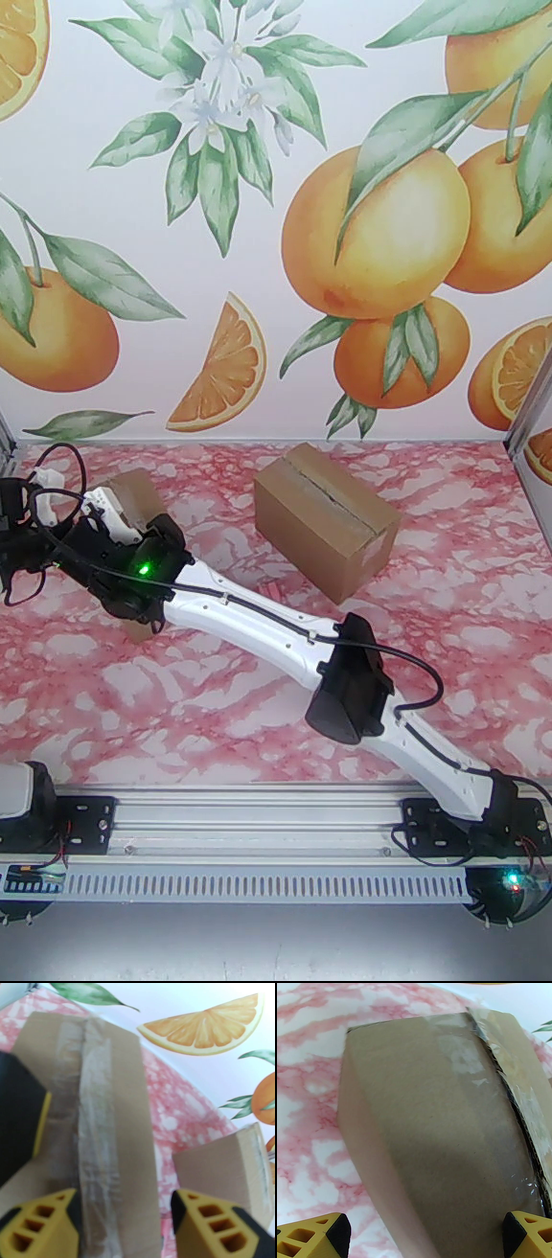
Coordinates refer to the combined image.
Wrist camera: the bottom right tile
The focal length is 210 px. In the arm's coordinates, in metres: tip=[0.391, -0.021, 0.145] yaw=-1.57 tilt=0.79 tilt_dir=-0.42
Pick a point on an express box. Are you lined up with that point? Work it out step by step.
Express box: pixel (430, 1118)
Going straight down, the gripper lands at: (413, 1219)
Gap right in the picture ≈ -0.001 m
Gap up in the picture ≈ 0.044 m
Picture right, in the arm's axes = (cos(yaw), sin(yaw)) = (cos(-1.57), sin(-1.57)) = (0.001, -1.000)
Picture up, in the arm's axes = (-sin(yaw), cos(yaw)) = (1.000, 0.001)
Move = gap right · picture right + gap up · picture up = -0.001 · (0.001, -1.000) + 0.044 · (1.000, 0.001) = (0.044, 0.001) m
New position = tip + move = (0.391, -0.021) + (0.044, 0.001) = (0.435, -0.020) m
Length of the move = √(0.044² + 0.001²) = 0.044 m
Lined up (within 0.02 m)? 0.044 ≥ 0.02, so no
